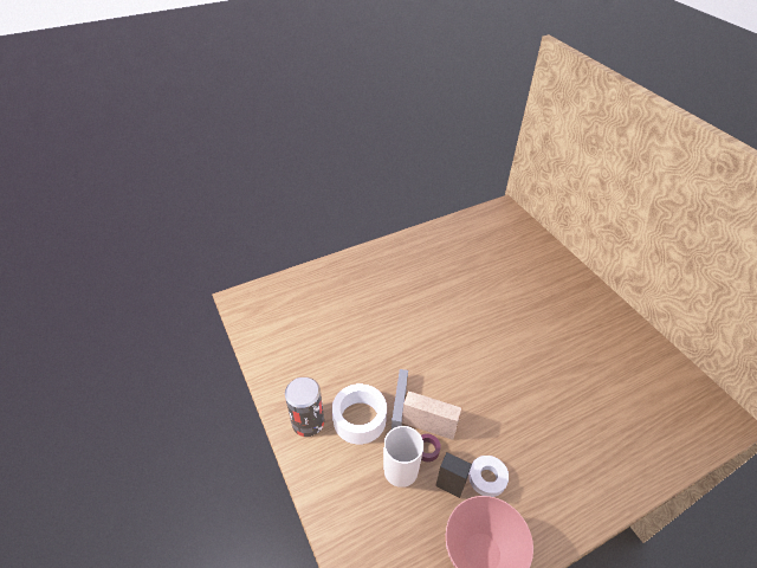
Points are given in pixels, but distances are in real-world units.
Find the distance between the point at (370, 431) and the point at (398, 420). About 5.9 cm
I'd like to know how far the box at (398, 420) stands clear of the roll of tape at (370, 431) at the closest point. About 1.3 cm
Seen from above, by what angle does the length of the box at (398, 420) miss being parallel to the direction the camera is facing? About 8°
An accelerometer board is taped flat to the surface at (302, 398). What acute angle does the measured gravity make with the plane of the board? About 89°
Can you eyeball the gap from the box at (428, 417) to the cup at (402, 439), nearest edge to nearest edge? About 5.9 cm
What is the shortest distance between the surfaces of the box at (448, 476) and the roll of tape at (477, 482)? About 0.9 cm
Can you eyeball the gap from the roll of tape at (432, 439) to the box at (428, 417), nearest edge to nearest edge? About 1.2 cm
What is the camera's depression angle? About 47°
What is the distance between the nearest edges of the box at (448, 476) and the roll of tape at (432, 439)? About 2.6 cm
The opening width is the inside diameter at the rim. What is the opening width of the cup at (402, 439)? About 6.5 cm
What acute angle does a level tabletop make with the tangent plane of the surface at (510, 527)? About 60°
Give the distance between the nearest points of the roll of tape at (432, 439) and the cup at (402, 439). About 0.9 cm
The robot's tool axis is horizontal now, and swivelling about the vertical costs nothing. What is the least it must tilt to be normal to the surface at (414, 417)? About 0°
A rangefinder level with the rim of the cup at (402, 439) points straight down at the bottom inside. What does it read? About 10.7 cm
